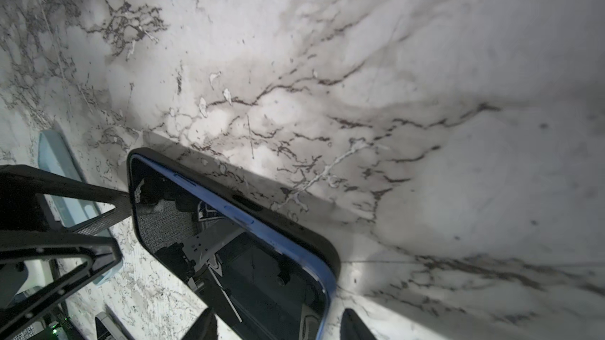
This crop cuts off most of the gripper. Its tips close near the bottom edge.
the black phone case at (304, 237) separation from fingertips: 1.3 inches
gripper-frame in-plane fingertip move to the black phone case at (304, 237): 0.5 inches right, then 0.9 inches up
